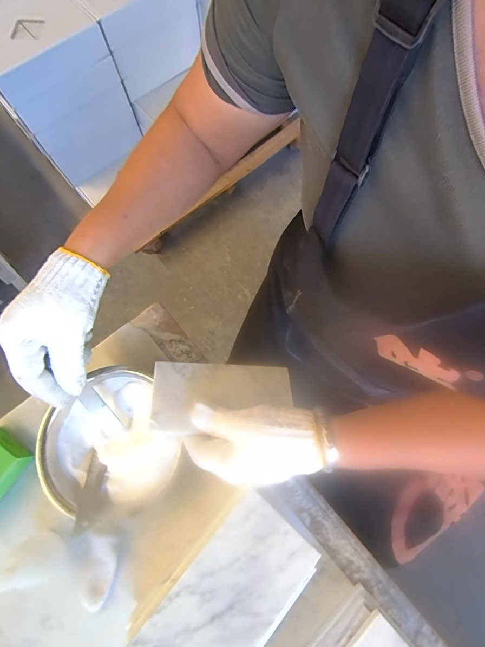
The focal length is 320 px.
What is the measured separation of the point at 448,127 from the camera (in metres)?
0.166

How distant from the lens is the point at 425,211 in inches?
7.75

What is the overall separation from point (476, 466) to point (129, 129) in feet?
5.100

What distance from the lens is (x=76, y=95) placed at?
43.76 inches

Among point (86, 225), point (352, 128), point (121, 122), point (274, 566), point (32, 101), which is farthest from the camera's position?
point (121, 122)

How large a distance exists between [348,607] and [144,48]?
1.575 m

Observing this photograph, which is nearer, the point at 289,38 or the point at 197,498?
the point at 289,38

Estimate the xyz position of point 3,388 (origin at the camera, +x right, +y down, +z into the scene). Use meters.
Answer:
(-0.974, 0.264, 1.312)

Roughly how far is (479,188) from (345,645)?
37.0 centimetres

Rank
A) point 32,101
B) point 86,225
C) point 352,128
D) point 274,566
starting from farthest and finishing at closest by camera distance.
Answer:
point 32,101
point 86,225
point 274,566
point 352,128

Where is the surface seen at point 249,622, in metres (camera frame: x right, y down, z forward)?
(0.005, 0.233, 0.251)

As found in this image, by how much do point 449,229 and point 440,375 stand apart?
117 millimetres

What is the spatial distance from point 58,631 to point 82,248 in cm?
37.2

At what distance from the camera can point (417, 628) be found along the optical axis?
1.072 feet

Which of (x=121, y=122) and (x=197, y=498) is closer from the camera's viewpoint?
(x=197, y=498)

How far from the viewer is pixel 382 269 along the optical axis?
0.233m

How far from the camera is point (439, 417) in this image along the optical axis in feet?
0.853

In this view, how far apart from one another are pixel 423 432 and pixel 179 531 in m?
0.265

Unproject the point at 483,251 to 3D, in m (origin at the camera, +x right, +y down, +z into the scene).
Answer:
(0.137, -0.041, 0.184)

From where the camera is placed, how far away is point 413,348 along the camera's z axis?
257mm

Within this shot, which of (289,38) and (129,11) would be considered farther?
(129,11)

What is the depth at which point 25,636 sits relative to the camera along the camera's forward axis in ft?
1.032

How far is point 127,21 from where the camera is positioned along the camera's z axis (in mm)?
1056
